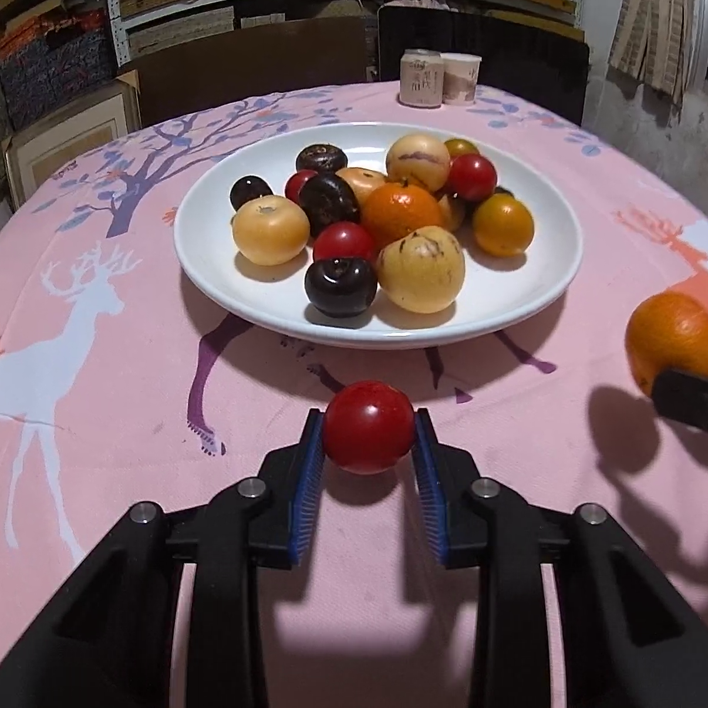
Query: To get to the red tomato at [370, 417], what vertical direction in the photo does the paper cup at [461, 67] need to move in?
Result: Down
Query: left or right: which way must the white plate at [504, 290] shift to be centred horizontally in the frame?
Result: Left
Query: Horizontally in the photo, is the path from the white plate at [504, 290] to the deer-print cloth at [86, 385] to the right or to the left?
Result: Left
